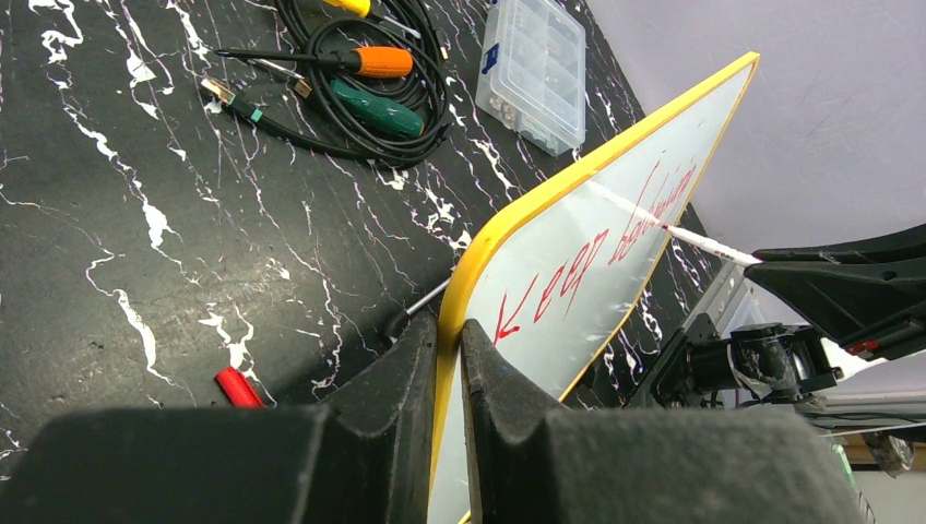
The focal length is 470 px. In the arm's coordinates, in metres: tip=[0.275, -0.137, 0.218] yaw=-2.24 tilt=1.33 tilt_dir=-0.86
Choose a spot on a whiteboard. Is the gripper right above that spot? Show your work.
Whiteboard: pixel (557, 262)
Where the gripper would land: (259, 389)
Gap right in the picture ≈ 0.054 m
Gap up in the picture ≈ 0.034 m
Picture right, in the arm's axes = (cos(yaw), sin(yaw)) = (cos(-2.24), sin(-2.24)) = (-0.620, -0.784)
Picture up, in the arm's axes = (-sin(yaw), cos(yaw)) = (0.784, -0.620)
Move = gap right · picture right + gap up · picture up = 0.054 · (-0.620, -0.784) + 0.034 · (0.784, -0.620) = (-0.007, -0.063) m
New position = tip + move = (0.275, -0.137) + (-0.007, -0.063) = (0.268, -0.200) m
Distance to move = √((-0.007)² + (-0.063)²) = 0.063 m
Lined up (within 0.02 m)? 0.063 ≥ 0.02, so no
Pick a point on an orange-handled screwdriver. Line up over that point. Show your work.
Orange-handled screwdriver: pixel (375, 62)
Where the gripper would land: (259, 389)
Gap right in the picture ≈ 0.048 m
Gap up in the picture ≈ 0.279 m
Picture right, in the arm's axes = (cos(yaw), sin(yaw)) = (cos(-2.24), sin(-2.24)) = (-0.620, -0.784)
Picture up, in the arm's axes = (-sin(yaw), cos(yaw)) = (0.784, -0.620)
Move = gap right · picture right + gap up · picture up = 0.048 · (-0.620, -0.784) + 0.279 · (0.784, -0.620) = (0.189, -0.211) m
New position = tip + move = (0.275, -0.137) + (0.189, -0.211) = (0.464, -0.348) m
Distance to move = √(0.189² + (-0.211)²) = 0.283 m
Lined up already (within 0.02 m)? 0.283 ≥ 0.02, so no
